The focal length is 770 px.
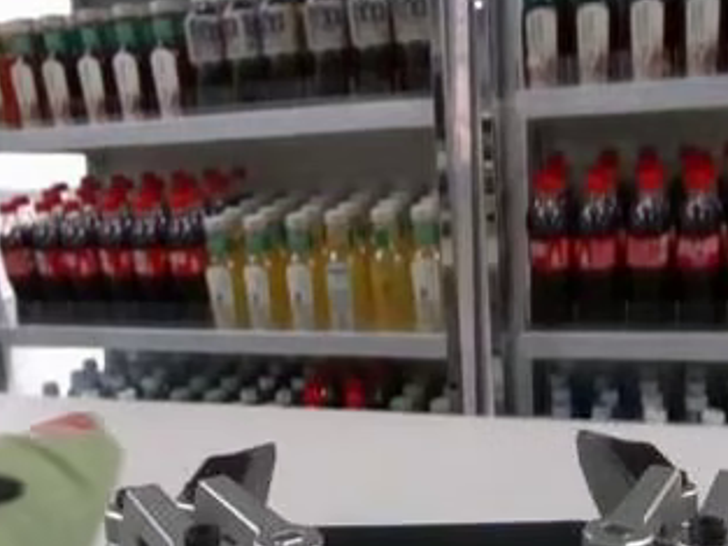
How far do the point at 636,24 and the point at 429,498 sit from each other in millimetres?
776

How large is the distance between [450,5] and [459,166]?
0.677 feet

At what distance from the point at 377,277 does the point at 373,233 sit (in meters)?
0.071

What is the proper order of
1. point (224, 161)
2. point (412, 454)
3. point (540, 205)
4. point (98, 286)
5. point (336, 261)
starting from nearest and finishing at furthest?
point (412, 454)
point (540, 205)
point (336, 261)
point (98, 286)
point (224, 161)

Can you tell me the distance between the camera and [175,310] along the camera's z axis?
1377 mm

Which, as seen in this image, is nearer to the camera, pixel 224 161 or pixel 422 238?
pixel 422 238

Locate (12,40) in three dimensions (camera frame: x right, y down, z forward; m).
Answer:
(-0.618, -0.410, 1.405)

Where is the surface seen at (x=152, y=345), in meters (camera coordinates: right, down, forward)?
(-0.368, 0.127, 1.371)

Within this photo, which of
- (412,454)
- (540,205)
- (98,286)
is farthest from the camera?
(98,286)

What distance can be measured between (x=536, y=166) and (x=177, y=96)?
0.623m

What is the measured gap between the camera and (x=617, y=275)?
111.9 cm

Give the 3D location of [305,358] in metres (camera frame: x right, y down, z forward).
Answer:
(-0.111, 0.168, 1.511)

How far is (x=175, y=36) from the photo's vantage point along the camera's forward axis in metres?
1.305

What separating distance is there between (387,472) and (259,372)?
36.69 inches

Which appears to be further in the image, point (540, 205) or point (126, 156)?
point (126, 156)

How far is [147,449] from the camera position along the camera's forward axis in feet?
2.370

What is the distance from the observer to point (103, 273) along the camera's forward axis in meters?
1.401

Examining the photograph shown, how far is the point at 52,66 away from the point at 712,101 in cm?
108.1

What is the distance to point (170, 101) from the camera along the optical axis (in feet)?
4.322

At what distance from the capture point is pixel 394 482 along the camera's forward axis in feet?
2.019

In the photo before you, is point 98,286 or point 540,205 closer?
point 540,205

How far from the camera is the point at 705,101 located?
1023 millimetres

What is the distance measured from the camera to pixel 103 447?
1.526 ft
